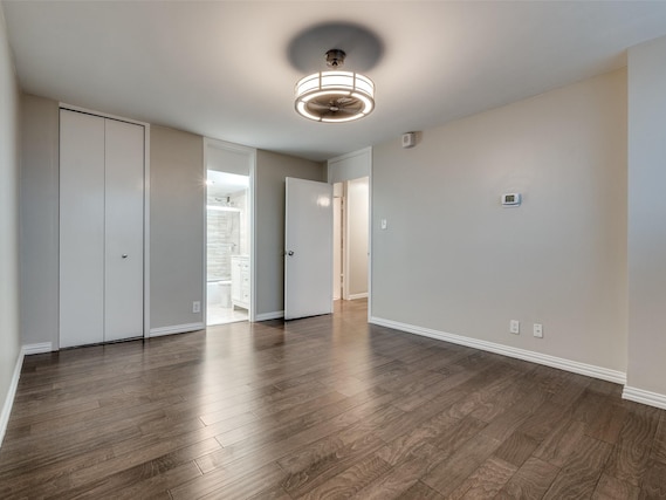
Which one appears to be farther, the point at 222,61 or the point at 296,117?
the point at 296,117

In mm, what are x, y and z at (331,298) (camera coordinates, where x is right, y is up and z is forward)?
(-30, -747, 5200)

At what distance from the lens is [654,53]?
2268 millimetres

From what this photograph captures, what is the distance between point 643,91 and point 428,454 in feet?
8.79

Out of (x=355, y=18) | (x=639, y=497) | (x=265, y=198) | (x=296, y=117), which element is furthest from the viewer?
(x=265, y=198)

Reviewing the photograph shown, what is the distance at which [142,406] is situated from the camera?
2.08 meters

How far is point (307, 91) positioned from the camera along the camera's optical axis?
2.19 metres

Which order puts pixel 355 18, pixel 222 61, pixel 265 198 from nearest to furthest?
pixel 355 18 → pixel 222 61 → pixel 265 198

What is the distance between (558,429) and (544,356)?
1204 millimetres

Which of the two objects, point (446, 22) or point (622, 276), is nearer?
point (446, 22)

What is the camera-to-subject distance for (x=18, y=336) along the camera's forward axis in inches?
104

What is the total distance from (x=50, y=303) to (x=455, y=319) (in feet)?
13.3

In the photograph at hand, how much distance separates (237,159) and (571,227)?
389 centimetres

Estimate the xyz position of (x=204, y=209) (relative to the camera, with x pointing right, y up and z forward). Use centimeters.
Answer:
(-160, 51, 404)

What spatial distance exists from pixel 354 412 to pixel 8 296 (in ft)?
7.88

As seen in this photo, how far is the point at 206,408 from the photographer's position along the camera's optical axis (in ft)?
6.85

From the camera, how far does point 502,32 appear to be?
2.13m

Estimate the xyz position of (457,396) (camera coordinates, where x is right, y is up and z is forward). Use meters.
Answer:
(0.85, -1.01, 2.35)

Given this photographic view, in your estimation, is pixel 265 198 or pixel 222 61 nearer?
pixel 222 61

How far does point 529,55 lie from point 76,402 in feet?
12.7

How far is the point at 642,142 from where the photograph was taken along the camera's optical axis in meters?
2.30

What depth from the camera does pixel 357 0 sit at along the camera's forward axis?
1833 mm

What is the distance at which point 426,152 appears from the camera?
12.8ft
